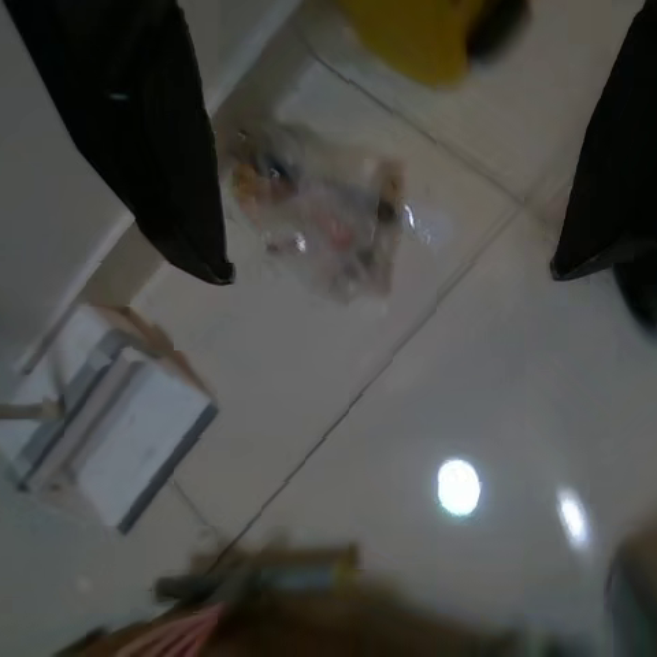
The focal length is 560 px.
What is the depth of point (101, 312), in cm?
79.2
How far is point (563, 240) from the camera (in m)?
0.111
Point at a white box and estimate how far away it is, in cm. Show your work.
Location: (117, 426)
Edges: (45, 502), (163, 336)
Apparent size = √((163 - 45)² + (502 - 336)²) = 204 px
Real size ≈ 28.2 cm
Distance = focal length × real size / apparent size = 560 × 28.2 / 204 = 77.4 cm
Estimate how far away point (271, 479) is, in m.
0.754
